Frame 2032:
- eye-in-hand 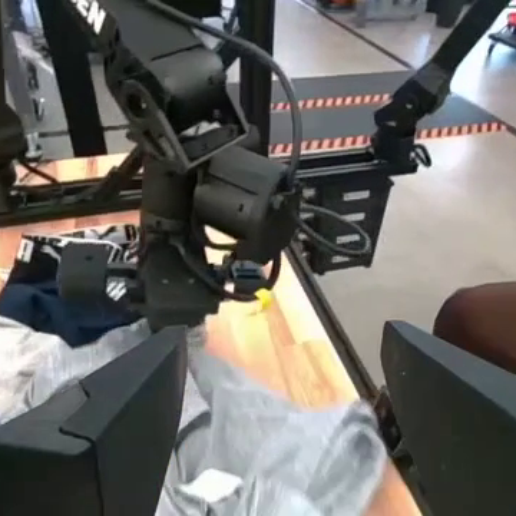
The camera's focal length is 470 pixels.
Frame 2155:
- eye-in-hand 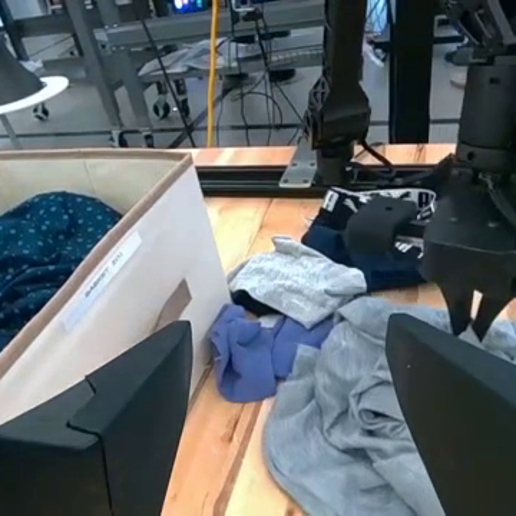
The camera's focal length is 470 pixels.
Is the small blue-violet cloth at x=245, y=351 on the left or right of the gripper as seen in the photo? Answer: Left.
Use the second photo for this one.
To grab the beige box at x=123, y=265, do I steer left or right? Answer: Left.
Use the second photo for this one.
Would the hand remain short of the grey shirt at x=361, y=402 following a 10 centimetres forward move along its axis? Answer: Yes.
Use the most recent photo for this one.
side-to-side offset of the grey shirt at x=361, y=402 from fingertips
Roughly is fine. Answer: Right: 9 centimetres.
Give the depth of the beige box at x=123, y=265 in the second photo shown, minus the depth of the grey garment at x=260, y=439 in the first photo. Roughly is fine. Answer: -8 centimetres.
